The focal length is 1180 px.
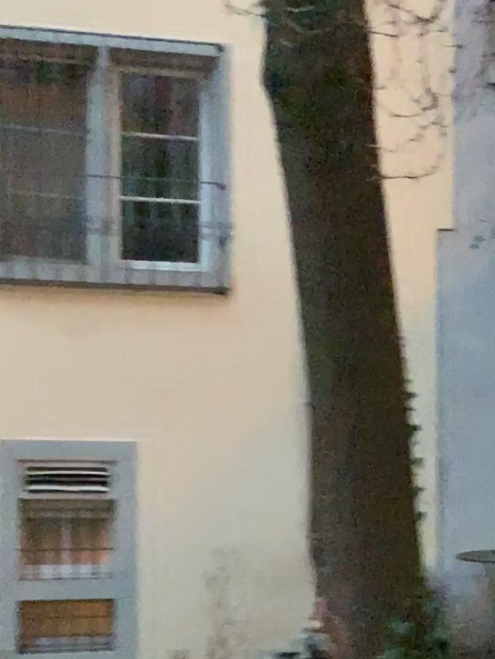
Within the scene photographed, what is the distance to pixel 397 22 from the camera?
3640mm

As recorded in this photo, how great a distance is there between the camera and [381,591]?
11.8 feet

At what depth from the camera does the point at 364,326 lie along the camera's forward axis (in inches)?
147

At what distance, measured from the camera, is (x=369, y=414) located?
3707 millimetres

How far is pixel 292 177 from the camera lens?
380 centimetres

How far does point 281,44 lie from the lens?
3507 millimetres

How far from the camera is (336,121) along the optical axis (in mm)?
3693
